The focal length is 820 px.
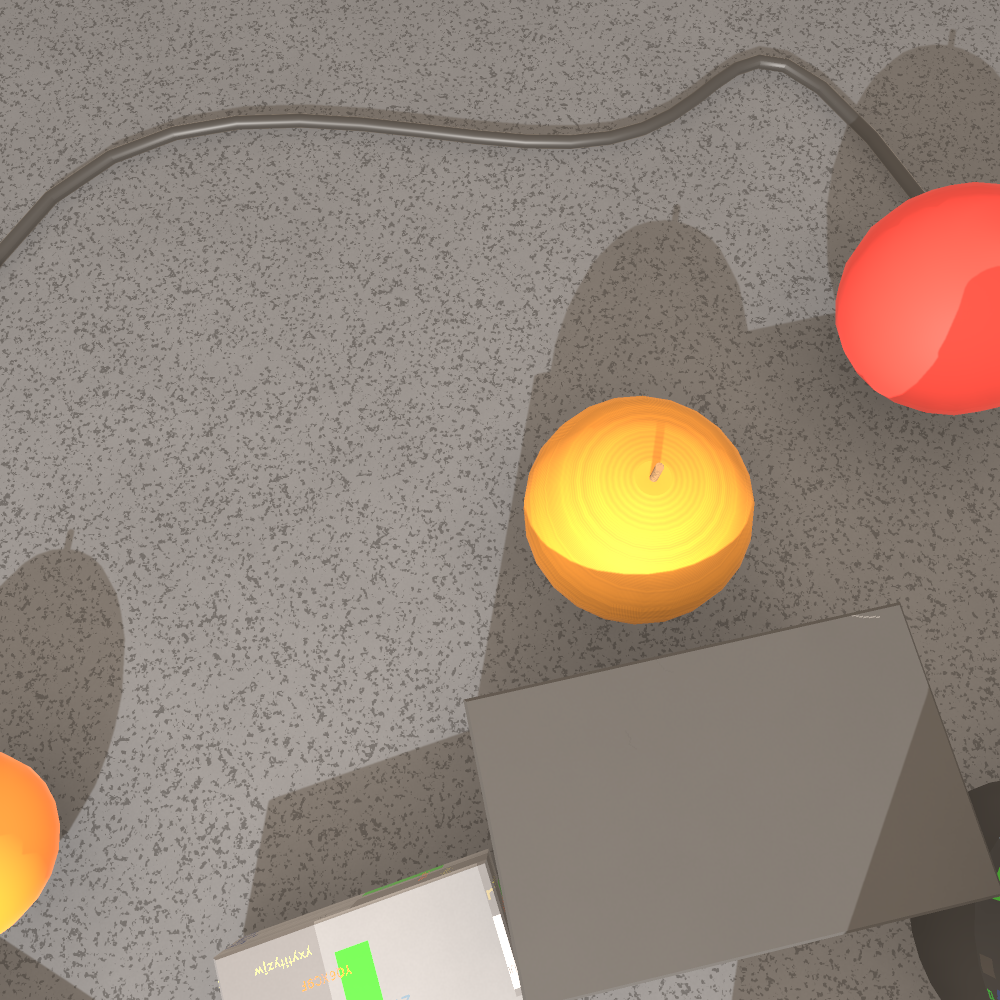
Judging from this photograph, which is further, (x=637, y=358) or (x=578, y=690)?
(x=637, y=358)

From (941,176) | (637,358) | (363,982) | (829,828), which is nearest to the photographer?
(829,828)

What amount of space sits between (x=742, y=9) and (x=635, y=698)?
1.071ft

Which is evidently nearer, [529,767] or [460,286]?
[529,767]

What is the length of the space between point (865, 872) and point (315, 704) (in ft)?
0.588

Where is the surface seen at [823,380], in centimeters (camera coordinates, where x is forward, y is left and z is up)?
(32.3, -12.7, 4.7)

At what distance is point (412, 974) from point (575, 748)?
9.2 cm

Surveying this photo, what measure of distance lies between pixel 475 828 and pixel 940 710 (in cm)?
16.7

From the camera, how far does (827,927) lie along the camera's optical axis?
20.0 centimetres

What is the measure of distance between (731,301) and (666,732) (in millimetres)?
191

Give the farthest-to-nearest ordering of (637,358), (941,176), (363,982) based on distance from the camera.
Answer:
(941,176) > (637,358) > (363,982)

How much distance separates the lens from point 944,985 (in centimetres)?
25.3

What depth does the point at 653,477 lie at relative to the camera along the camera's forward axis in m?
0.236

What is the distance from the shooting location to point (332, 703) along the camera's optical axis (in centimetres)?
29.0

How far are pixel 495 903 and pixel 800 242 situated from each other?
27.6 cm

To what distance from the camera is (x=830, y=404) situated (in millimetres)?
320

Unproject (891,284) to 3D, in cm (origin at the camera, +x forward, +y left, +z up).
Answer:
(27.0, -12.8, 7.1)

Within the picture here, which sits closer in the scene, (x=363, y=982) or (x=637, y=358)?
(x=363, y=982)

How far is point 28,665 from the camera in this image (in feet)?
0.970

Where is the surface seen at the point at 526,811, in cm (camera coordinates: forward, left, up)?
(20.9, -0.7, -7.9)

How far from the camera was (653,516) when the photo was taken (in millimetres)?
238

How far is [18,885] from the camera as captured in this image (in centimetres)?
24.2

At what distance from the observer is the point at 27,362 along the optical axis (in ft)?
1.080
